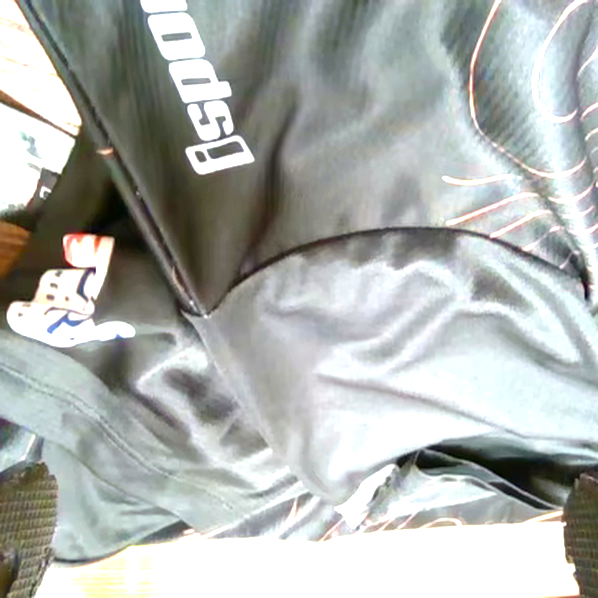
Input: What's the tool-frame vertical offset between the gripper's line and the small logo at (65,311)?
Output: up by 8 millimetres
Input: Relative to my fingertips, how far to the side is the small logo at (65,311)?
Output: left by 64 millimetres
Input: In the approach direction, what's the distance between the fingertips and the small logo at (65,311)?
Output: 53 millimetres
